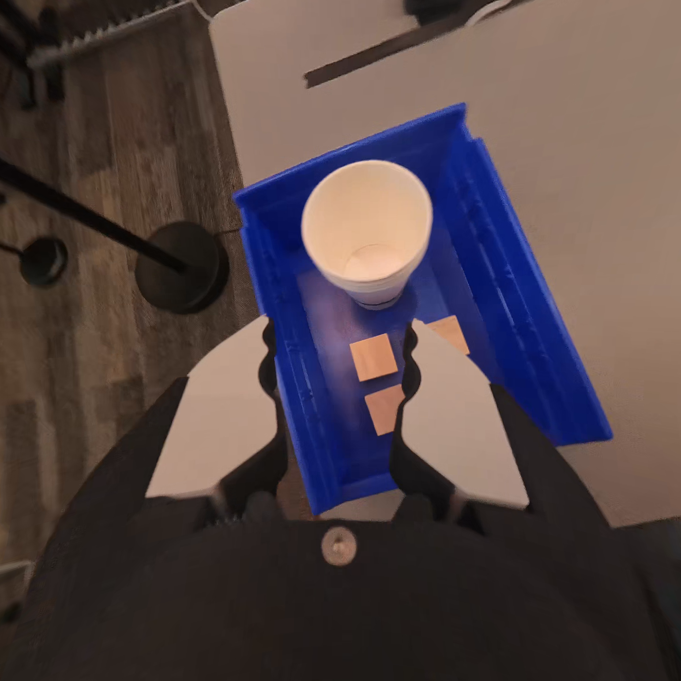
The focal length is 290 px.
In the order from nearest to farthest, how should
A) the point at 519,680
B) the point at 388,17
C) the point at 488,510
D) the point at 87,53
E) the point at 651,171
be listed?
the point at 519,680 < the point at 488,510 < the point at 651,171 < the point at 388,17 < the point at 87,53

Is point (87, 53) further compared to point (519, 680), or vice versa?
point (87, 53)

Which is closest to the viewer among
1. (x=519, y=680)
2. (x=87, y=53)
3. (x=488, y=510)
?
(x=519, y=680)

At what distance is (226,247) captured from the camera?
1236 mm

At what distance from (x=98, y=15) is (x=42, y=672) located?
2.54 m

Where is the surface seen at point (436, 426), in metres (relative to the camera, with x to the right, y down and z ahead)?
(0.025, 0.022, 0.075)

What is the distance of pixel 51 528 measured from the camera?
3.998 ft

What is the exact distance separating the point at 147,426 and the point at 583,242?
40.3cm

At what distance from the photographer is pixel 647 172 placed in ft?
1.01

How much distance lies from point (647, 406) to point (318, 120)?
1.585 ft

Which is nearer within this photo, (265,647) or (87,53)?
(265,647)

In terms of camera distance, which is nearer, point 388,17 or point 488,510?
point 488,510

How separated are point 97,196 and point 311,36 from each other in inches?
58.56

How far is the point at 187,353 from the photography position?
3.955 feet

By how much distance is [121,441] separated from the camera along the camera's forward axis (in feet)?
0.23

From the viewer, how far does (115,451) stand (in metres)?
0.07

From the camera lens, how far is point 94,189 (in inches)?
54.67

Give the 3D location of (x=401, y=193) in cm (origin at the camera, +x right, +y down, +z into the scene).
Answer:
(4.4, -10.9, 21.8)

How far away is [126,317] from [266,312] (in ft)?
4.41

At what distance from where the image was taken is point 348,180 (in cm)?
21.9

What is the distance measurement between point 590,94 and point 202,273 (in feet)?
3.83

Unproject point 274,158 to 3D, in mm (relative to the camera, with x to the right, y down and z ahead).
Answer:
(-86, -237, 385)

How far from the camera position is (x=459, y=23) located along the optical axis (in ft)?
1.20
